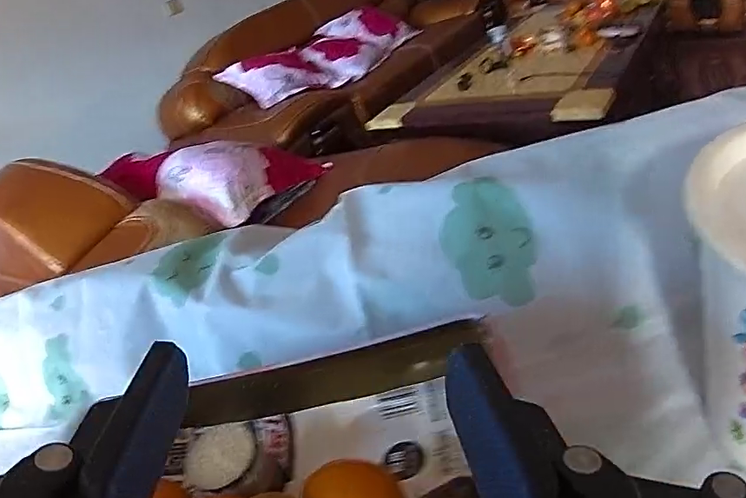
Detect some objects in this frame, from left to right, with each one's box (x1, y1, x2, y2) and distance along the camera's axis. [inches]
pink floral pillow: [102, 142, 330, 228]; 54.5 in
pink floral pillow: [213, 50, 334, 110]; 94.4 in
pink floral pillow: [300, 38, 389, 88]; 102.4 in
pink floral pillow: [316, 5, 419, 54]; 115.8 in
wooden coffee table: [365, 6, 666, 146]; 53.1 in

